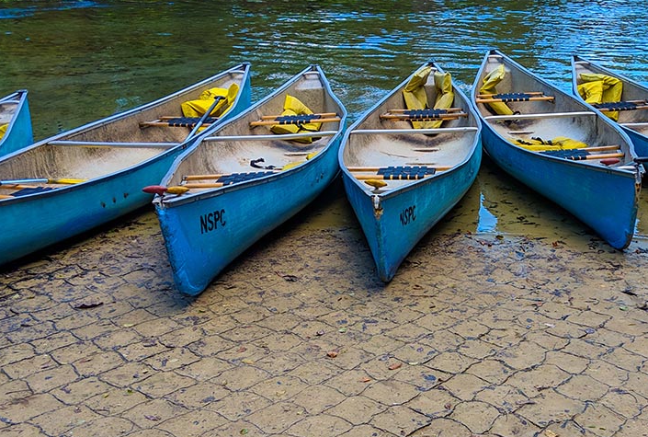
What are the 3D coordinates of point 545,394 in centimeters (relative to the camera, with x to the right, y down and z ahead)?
(129, 102, 412)

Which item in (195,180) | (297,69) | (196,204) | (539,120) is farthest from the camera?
(297,69)

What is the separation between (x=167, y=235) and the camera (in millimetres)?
4995

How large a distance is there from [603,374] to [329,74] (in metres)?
9.46

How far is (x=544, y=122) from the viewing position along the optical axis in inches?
342

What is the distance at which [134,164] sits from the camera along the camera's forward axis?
7.49 m

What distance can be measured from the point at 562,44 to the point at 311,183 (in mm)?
10660

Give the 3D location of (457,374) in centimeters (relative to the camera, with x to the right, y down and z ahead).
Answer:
(81, 95, 435)

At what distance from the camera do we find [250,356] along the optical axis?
4.68 metres

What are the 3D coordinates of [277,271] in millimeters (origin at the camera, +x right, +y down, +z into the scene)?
(-377, 432, 5891)

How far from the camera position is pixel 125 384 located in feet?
14.7

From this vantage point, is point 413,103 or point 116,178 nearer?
point 116,178

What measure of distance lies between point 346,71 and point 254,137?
610 cm

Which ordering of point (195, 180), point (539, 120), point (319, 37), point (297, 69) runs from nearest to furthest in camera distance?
point (195, 180)
point (539, 120)
point (297, 69)
point (319, 37)

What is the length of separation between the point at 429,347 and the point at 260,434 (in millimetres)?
1300

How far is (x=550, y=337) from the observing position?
470 cm

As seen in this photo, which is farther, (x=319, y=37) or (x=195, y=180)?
(x=319, y=37)

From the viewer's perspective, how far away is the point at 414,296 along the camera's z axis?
5351 mm

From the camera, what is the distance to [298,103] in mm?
8969

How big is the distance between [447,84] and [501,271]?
414 centimetres

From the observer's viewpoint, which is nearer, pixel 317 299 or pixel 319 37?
pixel 317 299

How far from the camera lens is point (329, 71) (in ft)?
42.9

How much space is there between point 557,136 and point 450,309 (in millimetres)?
3892
